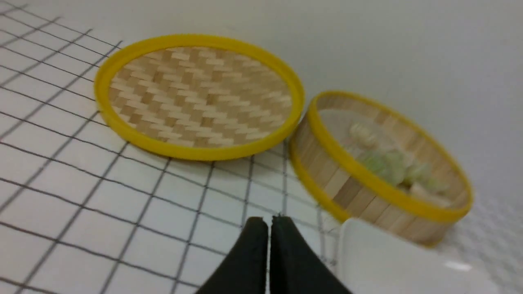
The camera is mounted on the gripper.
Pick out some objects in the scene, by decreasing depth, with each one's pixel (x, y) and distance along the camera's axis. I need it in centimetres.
green vegetable: [417, 172], 55.4 cm
green vegetable: [432, 185], 53.9 cm
green vegetable: [389, 166], 49.8 cm
yellow woven basket lid: [186, 96], 48.9 cm
round bamboo steamer basket: [344, 187], 43.2 cm
white plastic container: [372, 260], 41.0 cm

